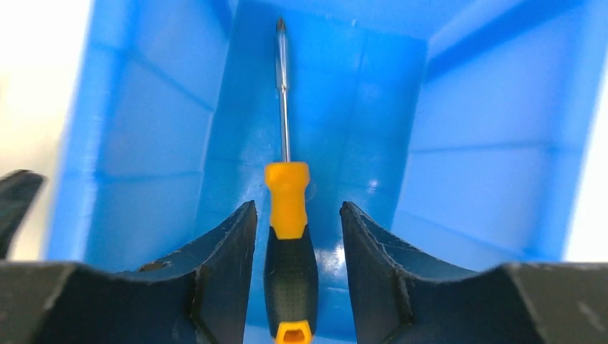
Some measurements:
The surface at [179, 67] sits 13.2 centimeters from the camera.
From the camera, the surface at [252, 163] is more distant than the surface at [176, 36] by 7.3 centimeters.
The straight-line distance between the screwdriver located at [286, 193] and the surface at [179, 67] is 8.5 centimeters.
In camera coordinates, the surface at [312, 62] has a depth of 20.1 centimeters.
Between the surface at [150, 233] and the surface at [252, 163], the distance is 8.1 centimeters.
